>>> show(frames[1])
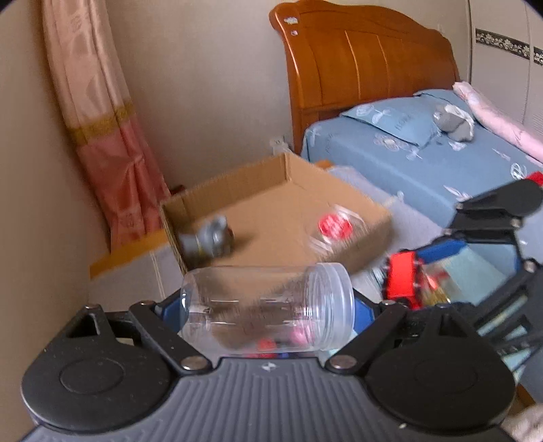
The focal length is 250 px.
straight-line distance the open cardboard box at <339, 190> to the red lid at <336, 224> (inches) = 2.9
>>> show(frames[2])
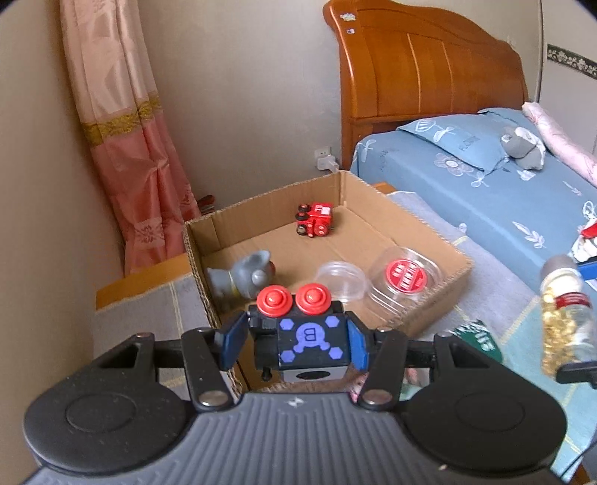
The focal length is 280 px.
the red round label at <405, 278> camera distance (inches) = 10.5
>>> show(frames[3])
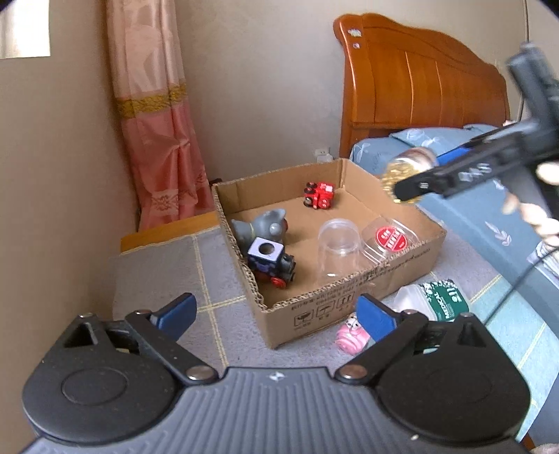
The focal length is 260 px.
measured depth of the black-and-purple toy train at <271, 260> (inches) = 10.9
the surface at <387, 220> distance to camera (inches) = 13.2
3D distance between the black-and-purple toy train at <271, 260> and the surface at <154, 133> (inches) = 24.2
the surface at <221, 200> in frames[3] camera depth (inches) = 16.0
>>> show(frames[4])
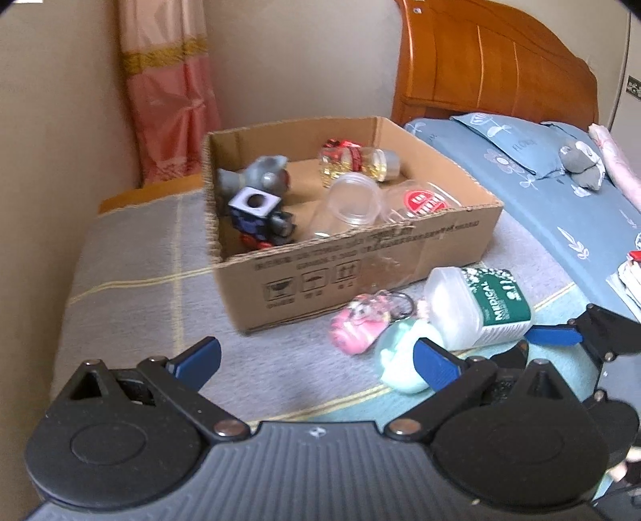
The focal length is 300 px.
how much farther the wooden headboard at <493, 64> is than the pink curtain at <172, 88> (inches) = 12.0
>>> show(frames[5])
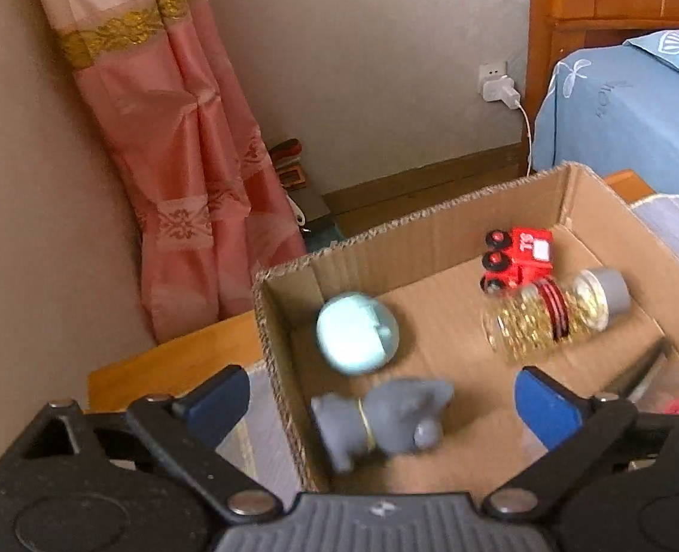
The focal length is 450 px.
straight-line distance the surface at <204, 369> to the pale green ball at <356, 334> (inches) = 5.0
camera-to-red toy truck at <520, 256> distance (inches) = 11.3
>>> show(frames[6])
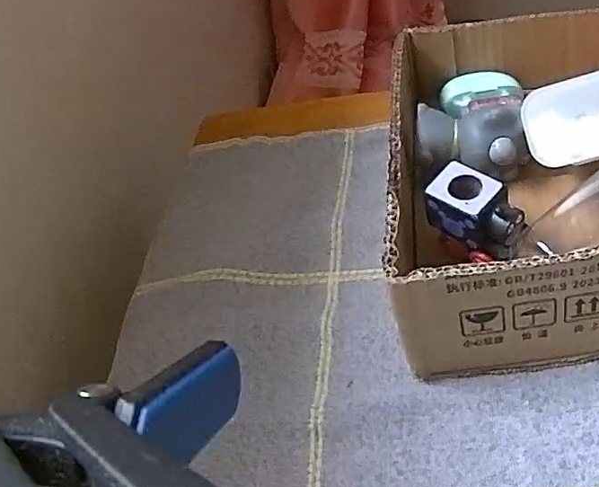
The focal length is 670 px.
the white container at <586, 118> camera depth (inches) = 12.5
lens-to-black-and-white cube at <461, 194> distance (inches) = 13.4
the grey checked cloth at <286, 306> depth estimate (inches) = 15.4
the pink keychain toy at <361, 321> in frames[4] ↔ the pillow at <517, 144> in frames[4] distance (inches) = 38.3
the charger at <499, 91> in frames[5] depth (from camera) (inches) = 40.5
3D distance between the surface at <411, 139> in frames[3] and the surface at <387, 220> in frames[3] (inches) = 35.4
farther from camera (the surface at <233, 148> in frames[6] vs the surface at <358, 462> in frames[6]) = surface at <233, 148> in frames[6]
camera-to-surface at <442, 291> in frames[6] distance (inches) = 11.2
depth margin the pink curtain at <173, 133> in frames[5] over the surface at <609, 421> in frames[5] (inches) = 21.2
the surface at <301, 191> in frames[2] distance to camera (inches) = 15.7
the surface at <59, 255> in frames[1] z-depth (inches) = 14.6
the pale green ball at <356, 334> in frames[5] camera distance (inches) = 10.9
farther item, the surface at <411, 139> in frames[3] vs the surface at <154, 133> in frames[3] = surface at <411, 139> in frames[3]
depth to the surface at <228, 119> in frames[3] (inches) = 40.7
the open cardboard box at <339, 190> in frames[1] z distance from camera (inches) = 14.5
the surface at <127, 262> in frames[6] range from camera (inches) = 21.9
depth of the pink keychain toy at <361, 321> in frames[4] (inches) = 8.2
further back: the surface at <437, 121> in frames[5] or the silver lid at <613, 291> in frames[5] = surface at <437, 121> in frames[5]
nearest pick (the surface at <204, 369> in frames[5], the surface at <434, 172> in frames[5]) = surface at <204, 369> in frames[5]
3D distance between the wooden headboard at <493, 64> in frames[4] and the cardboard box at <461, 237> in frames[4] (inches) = 48.5
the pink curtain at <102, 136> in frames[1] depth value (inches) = 22.7
